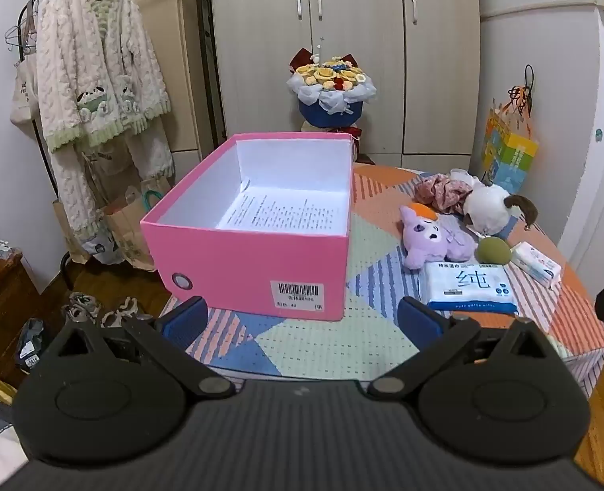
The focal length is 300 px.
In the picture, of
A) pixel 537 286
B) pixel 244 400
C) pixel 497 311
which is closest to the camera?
pixel 244 400

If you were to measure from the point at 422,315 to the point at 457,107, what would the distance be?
120.2 centimetres

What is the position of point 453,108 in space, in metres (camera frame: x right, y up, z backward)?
(0.615, 0.545, -0.995)

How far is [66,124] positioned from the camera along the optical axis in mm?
603

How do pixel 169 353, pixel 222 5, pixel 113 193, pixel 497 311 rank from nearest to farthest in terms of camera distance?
1. pixel 169 353
2. pixel 497 311
3. pixel 222 5
4. pixel 113 193

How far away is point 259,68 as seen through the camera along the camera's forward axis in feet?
3.022

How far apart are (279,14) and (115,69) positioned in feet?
2.007

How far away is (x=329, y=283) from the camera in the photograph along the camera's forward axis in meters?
0.261

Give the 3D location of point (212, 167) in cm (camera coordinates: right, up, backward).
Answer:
(-13.2, 11.3, -41.0)

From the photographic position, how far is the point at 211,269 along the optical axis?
276 mm

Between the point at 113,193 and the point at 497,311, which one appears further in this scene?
the point at 113,193

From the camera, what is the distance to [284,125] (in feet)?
3.454

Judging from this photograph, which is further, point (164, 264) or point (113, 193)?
point (113, 193)

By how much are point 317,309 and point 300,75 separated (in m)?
0.719

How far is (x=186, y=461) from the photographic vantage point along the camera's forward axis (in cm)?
3.7

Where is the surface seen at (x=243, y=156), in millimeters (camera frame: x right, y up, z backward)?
(-103, 156, -498)

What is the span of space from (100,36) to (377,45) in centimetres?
98.7

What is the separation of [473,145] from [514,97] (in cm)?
43.2

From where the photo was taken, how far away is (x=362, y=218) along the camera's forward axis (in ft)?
1.494

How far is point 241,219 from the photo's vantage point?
456 mm

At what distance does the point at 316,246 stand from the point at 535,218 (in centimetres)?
29.6

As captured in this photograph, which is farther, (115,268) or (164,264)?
(115,268)

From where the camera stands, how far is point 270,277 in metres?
0.269
